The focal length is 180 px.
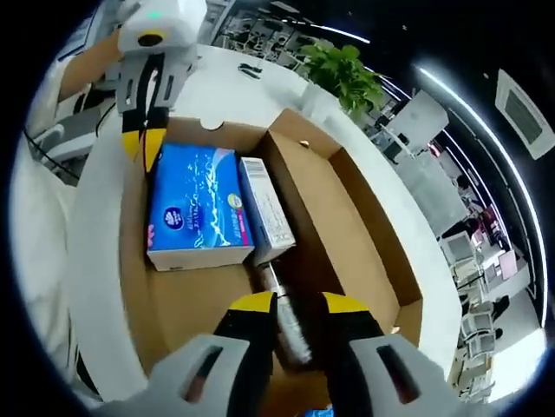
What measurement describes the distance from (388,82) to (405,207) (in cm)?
557.2

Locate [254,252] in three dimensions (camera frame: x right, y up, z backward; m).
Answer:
(-0.039, -0.042, -0.184)

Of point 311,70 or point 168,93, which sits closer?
point 168,93

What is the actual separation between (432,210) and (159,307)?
3.712ft

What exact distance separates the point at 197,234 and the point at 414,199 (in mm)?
1064

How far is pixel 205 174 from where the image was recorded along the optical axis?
0.170 meters

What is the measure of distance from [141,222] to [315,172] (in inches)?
8.57

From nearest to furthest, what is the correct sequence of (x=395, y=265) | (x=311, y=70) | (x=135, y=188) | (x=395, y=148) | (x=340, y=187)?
1. (x=135, y=188)
2. (x=395, y=265)
3. (x=340, y=187)
4. (x=311, y=70)
5. (x=395, y=148)

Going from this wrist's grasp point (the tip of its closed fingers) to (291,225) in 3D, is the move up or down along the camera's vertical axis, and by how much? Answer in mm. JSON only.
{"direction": "up", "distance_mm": 42}

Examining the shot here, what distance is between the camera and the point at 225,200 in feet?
0.543

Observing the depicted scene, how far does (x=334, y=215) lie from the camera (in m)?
0.209

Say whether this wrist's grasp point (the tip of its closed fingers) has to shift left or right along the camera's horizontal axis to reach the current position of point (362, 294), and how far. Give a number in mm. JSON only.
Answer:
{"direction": "right", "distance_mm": 56}

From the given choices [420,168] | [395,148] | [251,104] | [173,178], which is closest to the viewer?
[173,178]

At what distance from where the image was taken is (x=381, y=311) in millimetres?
166

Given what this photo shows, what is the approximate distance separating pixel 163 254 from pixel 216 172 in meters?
0.102

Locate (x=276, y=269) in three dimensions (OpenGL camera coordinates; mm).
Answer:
(-17, -61, -187)

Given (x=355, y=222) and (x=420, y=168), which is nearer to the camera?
(x=355, y=222)

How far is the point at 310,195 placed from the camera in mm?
194

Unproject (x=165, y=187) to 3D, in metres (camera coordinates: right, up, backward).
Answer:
(-0.117, 0.023, -0.138)

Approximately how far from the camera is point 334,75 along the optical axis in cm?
46.8

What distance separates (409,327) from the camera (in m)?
0.145

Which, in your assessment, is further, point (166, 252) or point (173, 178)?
point (173, 178)

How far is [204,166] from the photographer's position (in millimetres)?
176

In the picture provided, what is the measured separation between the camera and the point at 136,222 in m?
0.114

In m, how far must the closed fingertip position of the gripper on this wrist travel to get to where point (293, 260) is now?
0.053

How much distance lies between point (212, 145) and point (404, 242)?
1.758 ft

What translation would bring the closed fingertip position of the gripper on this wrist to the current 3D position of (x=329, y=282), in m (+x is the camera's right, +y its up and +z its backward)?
(0.021, -0.006, -0.021)
